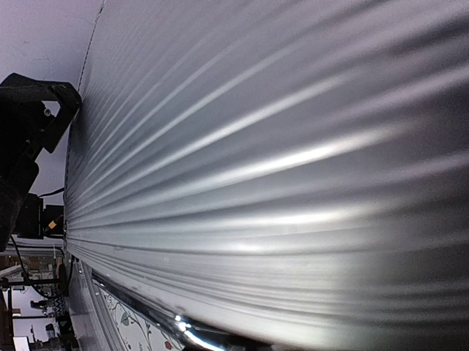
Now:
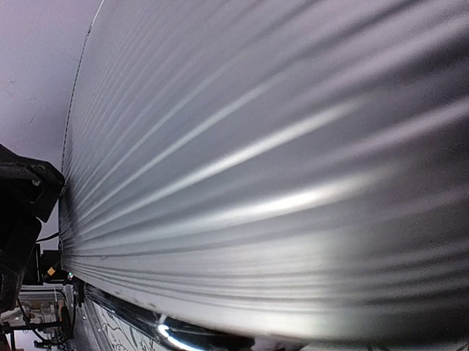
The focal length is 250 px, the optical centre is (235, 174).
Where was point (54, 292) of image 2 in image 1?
[53, 249]
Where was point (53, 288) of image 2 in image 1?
[53, 245]
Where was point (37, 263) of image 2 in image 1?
[38, 217]
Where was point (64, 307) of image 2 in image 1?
[62, 265]
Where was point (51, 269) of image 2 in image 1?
[52, 222]
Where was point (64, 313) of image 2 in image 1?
[62, 270]
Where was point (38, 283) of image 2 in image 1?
[38, 237]
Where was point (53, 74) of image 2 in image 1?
[67, 36]
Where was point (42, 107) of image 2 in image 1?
[55, 68]
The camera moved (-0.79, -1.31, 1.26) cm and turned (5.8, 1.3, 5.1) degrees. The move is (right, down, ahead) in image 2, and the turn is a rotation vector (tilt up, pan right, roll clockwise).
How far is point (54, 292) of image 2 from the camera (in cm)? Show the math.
In image 1: (53, 249)
Lens distortion: too large to triangulate
Depth by eye ≈ 57.3 cm
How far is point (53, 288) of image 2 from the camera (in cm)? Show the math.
In image 1: (53, 245)
Lens distortion: too large to triangulate
Depth by eye ≈ 57.3 cm
